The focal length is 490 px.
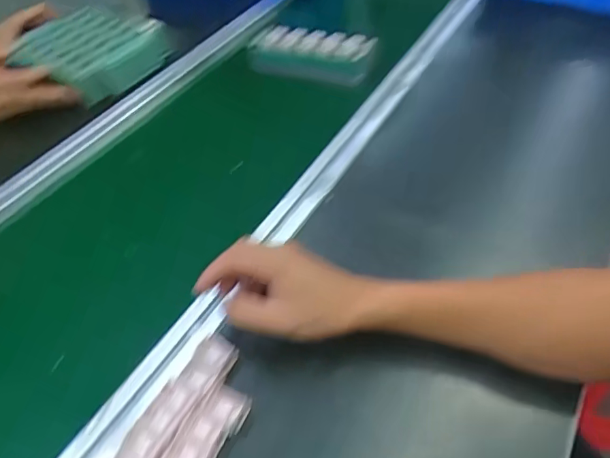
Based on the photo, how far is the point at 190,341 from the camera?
16.97 inches

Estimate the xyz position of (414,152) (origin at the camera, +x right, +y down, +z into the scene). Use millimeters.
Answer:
(220, -154, 993)

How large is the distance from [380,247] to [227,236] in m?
0.44

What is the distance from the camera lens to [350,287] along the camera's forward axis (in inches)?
16.15

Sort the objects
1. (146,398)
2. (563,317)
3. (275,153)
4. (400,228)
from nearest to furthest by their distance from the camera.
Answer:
(563,317)
(146,398)
(275,153)
(400,228)

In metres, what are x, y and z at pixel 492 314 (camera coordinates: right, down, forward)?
(0.149, 0.068, 0.391)

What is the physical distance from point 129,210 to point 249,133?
252 millimetres

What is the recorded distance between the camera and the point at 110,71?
817 millimetres

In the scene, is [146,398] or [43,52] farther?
[43,52]

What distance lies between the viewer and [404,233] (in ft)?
3.97

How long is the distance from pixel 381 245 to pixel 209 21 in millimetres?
667

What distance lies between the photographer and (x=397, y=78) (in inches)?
29.19

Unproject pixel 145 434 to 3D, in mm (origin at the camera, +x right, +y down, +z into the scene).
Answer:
(-128, 164, 394)

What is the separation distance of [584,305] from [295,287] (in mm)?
220

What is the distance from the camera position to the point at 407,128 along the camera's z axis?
89.6 centimetres

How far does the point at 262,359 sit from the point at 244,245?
100 mm

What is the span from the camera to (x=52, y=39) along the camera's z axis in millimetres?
786

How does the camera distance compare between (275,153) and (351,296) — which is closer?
(351,296)

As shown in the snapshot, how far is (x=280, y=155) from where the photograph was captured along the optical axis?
0.94 m

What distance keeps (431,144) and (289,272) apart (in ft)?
2.31

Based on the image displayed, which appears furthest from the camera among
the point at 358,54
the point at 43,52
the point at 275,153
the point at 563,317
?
the point at 275,153

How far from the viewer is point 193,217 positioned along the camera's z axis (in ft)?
2.93

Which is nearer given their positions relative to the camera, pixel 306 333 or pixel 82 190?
pixel 306 333
